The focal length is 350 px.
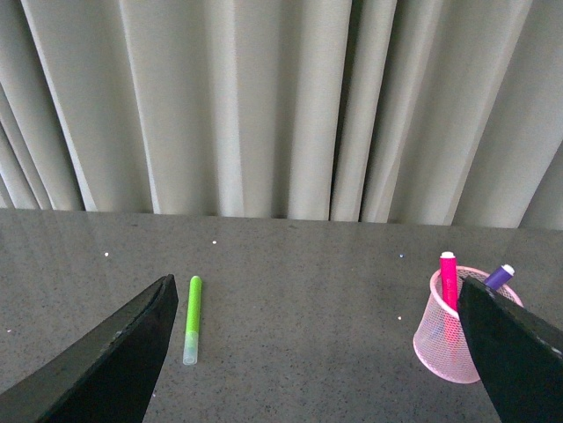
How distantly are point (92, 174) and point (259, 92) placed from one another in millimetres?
328

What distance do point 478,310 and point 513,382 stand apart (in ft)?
0.056

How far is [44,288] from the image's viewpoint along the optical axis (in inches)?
19.01

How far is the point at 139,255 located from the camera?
55.3 cm

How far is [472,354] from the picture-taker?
0.092 metres

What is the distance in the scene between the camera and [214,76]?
0.549 m

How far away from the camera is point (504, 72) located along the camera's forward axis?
1.681 feet

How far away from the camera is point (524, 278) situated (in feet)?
1.807

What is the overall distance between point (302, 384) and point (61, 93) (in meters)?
0.527

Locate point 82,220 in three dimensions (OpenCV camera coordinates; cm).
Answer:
(-36.0, 0.8, 62.9)

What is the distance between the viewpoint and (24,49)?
503 mm

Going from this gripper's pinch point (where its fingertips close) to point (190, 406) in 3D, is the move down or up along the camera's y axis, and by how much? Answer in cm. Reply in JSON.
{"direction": "down", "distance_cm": 16.9}

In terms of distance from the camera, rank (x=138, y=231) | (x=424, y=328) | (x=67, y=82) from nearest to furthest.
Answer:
(x=424, y=328)
(x=67, y=82)
(x=138, y=231)

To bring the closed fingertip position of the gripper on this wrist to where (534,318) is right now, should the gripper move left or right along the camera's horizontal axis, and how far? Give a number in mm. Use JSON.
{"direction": "right", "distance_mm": 49}

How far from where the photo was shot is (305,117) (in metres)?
0.566

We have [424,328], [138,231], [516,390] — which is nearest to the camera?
[516,390]

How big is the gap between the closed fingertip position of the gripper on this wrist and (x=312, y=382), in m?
0.320

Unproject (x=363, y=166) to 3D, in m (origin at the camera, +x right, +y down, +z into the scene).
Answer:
(0.142, -0.087, 0.607)

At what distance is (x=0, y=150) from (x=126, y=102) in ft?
0.737

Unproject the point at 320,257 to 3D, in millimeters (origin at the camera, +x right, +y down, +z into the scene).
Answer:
(64, 67, 570)

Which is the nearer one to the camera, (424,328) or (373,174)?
(424,328)

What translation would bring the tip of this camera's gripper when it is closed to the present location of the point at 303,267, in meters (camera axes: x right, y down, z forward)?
(0.026, 0.058, 0.444)

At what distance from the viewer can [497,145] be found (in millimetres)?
618

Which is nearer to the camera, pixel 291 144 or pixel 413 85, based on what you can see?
pixel 413 85

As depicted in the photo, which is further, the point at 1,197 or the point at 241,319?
the point at 1,197

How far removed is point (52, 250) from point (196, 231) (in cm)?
22.7

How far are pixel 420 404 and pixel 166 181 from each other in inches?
19.96
